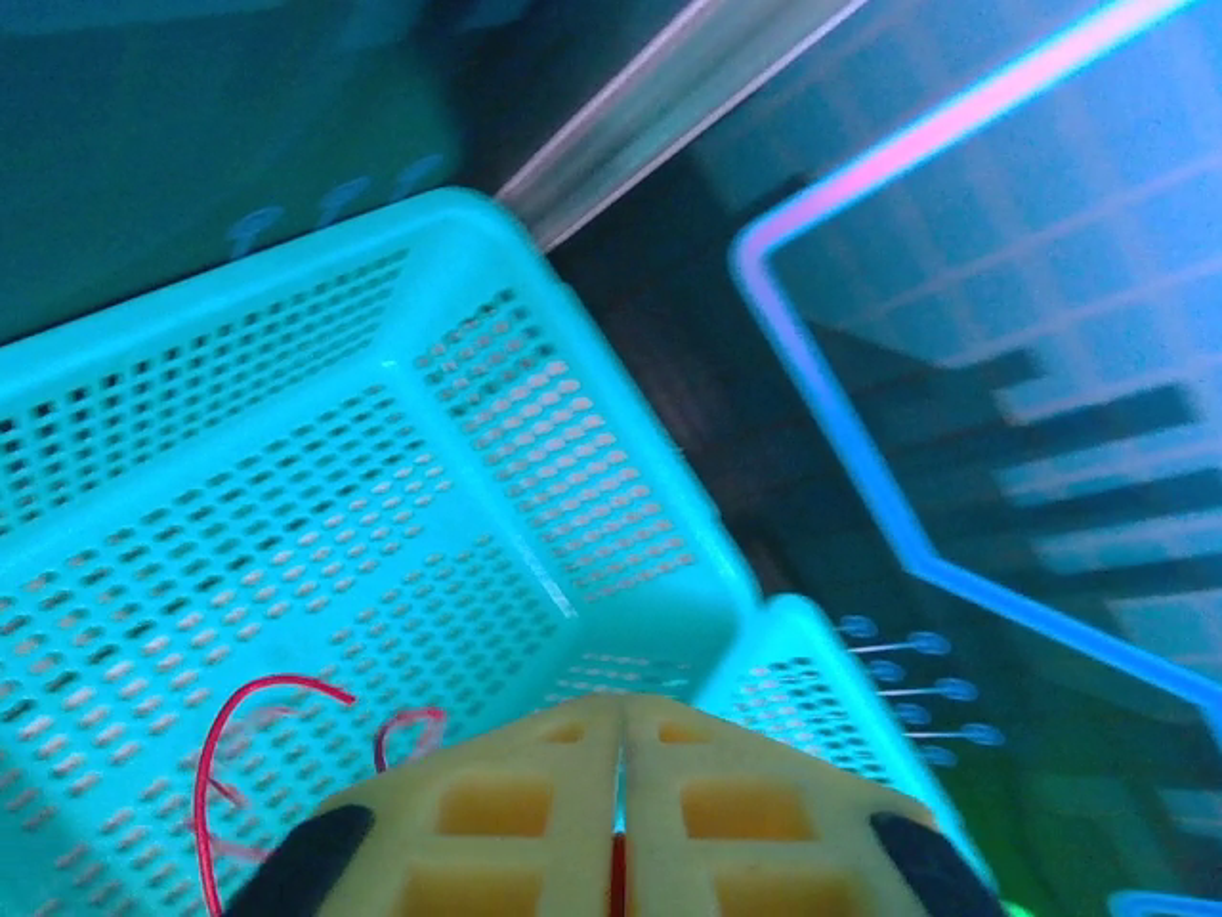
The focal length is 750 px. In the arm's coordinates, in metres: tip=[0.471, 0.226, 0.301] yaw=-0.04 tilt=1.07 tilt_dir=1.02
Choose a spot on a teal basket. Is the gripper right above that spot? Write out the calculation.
Teal basket: at (358, 457)
Spot straight below the gripper: (149, 748)
Offset right in the image ≈ 0.063 m
Offset up in the image ≈ 0.141 m
Image right, in the arm's axes = (cos(yaw), sin(yaw)) = (cos(-0.04), sin(-0.04)) = (0.999, -0.040)
Image up, in the arm's axes = (-sin(yaw), cos(yaw)) = (0.040, 0.999)
Move = offset right × image right + offset up × image up = 0.063 × (0.999, -0.040) + 0.141 × (0.040, 0.999) = (0.069, 0.138) m
New position = tip + move = (0.471, 0.226) + (0.069, 0.138) = (0.540, 0.364) m
Length of the move = √(0.069² + 0.138²) = 0.154 m
Lined up (within 0.02 m)? 0.154 ≥ 0.02, so no
